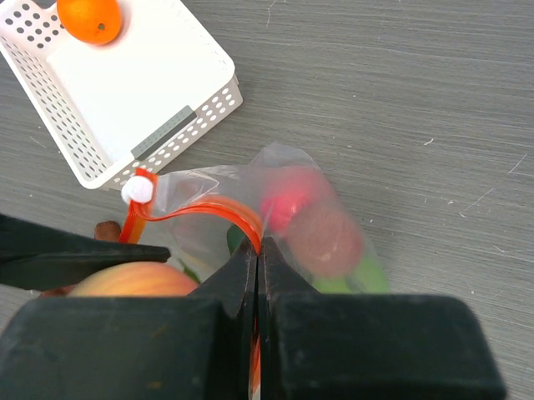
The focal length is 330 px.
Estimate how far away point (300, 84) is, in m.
0.412
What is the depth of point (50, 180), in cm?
45.8
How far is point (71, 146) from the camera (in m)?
0.382
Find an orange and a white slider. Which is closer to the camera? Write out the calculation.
Orange: pixel (93, 21), depth ~ 42.4 cm
White slider: pixel (138, 189), depth ~ 17.7 cm
Compare the depths: 17.7 < 42.4
Closer to the camera: white slider
